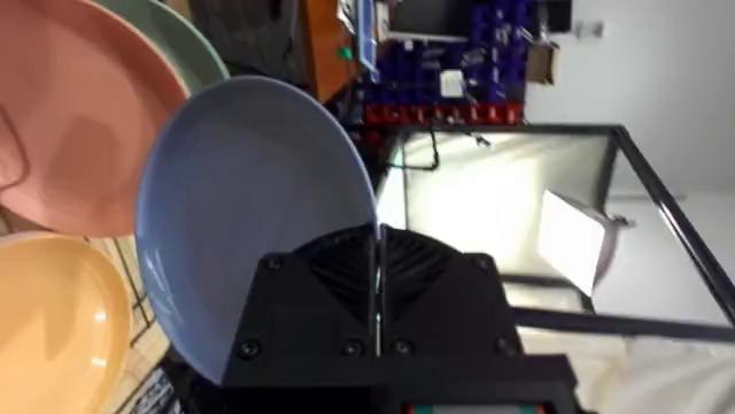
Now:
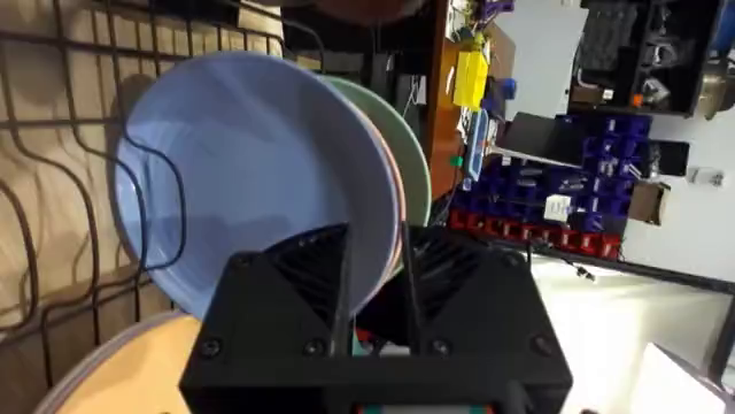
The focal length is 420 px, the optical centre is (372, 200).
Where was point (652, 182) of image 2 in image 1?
[543, 43]
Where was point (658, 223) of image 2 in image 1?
[552, 82]
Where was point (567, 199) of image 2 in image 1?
[459, 73]
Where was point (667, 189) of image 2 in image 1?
[557, 47]
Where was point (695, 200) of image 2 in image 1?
[582, 54]
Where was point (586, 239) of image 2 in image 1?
[492, 110]
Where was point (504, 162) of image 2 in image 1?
[408, 47]
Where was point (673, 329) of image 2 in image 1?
[564, 175]
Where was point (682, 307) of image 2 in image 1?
[569, 155]
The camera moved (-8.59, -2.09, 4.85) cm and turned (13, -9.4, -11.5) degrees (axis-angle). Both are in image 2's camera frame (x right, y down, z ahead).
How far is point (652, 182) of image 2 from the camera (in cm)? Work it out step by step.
Same point in image 1: (543, 43)
Lens distortion: small
With the camera's turn undone = (543, 43) rotated by (-13, 9.4, 11.5) degrees = (639, 180)
Parallax in x = 639 − 652 = -13 px
Pixels from centre = 639 − 372 = 267 px
Depth = (focal length × move right − pixels from centre × move ahead) ÷ parallax = (420 × (-8.59) − 267 × 4.85) ÷ (-13) = (-3607.8 − 1294.95) ÷ (-13) = -4902.75 ÷ (-13) = 377.1 cm
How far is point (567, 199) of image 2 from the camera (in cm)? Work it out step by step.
Same point in image 1: (459, 73)
Lens distortion: small
With the camera's turn undone = (459, 73) rotated by (-13, 9.4, 11.5) degrees = (544, 194)
Parallax in x = 544 − 567 = -23 px
Pixels from centre = 544 − 372 = 172 px
Depth = (focal length × move right − pixels from centre × move ahead) ÷ parallax = (420 × (-8.59) − 172 × 4.85) ÷ (-23) = (-3607.8 − 834.2) ÷ (-23) = -4442 ÷ (-23) = 193.1 cm
